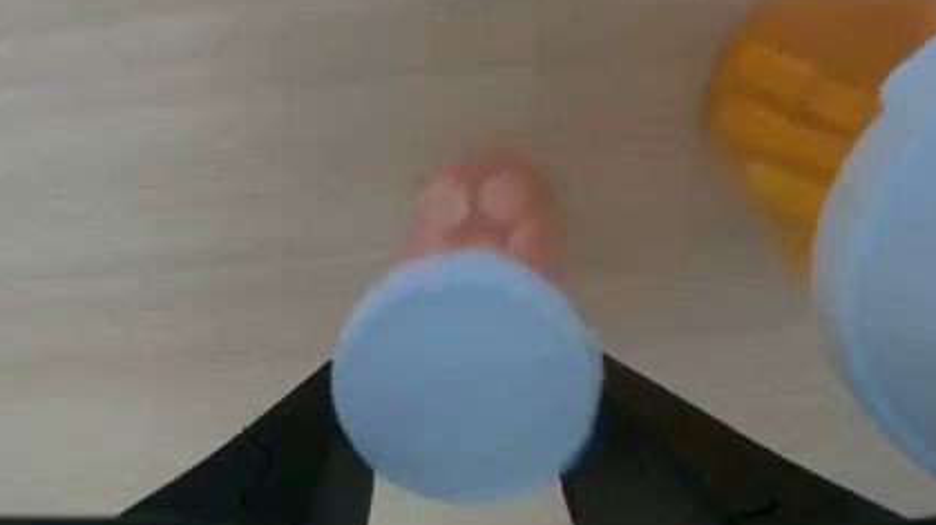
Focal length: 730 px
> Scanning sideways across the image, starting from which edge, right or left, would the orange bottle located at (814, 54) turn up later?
left
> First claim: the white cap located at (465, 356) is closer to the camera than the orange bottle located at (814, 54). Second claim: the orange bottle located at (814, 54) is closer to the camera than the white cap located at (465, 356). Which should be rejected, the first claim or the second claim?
the second claim
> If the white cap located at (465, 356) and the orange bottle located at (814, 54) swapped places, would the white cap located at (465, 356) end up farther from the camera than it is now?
yes
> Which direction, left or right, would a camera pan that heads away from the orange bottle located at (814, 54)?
left
